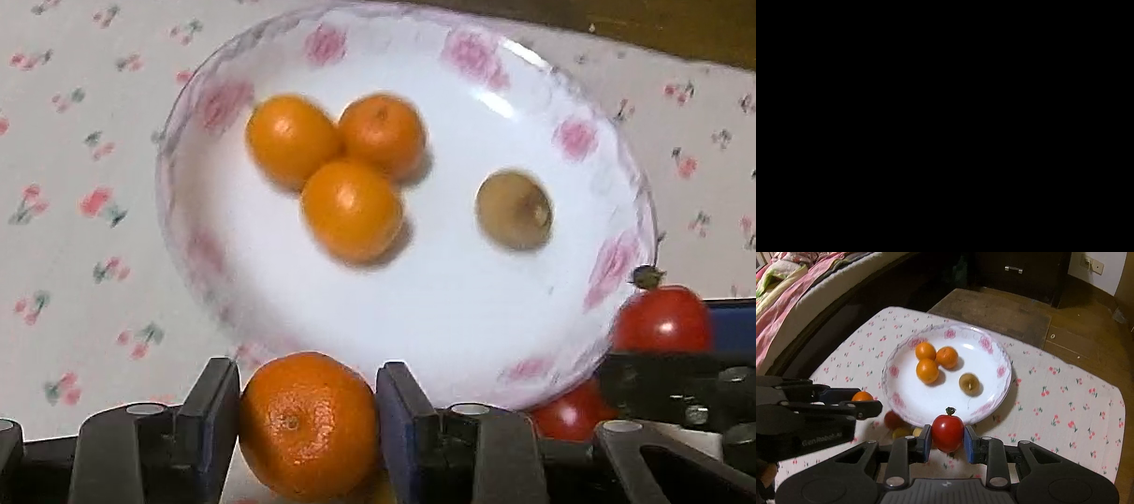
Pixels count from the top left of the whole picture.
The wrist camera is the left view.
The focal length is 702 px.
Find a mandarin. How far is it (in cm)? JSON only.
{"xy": [311, 427], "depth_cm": 14.0}
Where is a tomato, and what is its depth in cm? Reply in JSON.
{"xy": [664, 321], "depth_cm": 16.9}
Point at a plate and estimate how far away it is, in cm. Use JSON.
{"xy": [512, 373], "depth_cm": 22.0}
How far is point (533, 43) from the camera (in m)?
0.33
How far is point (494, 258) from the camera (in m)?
0.26
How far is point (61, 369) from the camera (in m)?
0.22
